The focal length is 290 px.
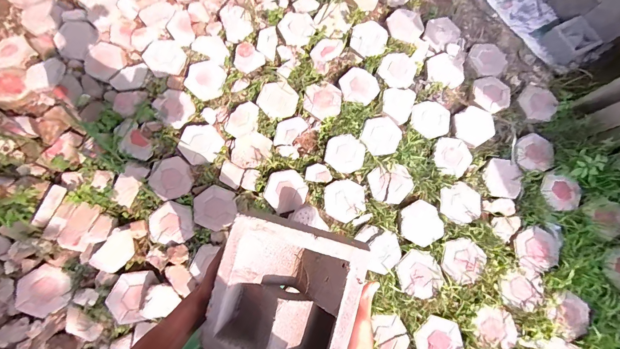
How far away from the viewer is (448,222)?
139.7 centimetres

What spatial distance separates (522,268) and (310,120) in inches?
48.20

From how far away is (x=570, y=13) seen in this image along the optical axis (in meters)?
1.587

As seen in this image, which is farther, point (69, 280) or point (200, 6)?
point (200, 6)

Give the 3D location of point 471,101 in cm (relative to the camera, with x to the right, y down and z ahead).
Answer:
(85.2, -38.3, 155.3)

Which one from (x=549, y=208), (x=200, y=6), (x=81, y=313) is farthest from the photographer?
(x=200, y=6)

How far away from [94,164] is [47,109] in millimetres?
424

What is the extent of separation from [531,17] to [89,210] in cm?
254.2

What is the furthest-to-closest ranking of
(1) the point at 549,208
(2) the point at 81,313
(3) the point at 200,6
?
1. (3) the point at 200,6
2. (1) the point at 549,208
3. (2) the point at 81,313

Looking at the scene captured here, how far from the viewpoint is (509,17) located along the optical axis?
1.695 metres

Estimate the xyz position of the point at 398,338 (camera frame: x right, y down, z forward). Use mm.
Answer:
(382, 711, 1275)

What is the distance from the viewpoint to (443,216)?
55.34 inches

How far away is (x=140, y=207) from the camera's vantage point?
1383mm

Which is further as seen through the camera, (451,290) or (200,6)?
(200,6)

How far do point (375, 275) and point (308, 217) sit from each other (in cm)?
41.1

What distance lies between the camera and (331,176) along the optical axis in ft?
4.821

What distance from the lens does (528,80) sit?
159.9 cm

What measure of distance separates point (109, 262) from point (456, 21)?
7.107ft

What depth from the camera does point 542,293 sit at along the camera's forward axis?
4.304ft

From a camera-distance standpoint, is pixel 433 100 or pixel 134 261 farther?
pixel 433 100

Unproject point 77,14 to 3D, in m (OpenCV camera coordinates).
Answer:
(-1.205, -0.827, 1.526)

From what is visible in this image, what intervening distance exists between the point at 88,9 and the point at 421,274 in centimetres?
213.9

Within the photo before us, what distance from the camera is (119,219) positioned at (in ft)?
4.500
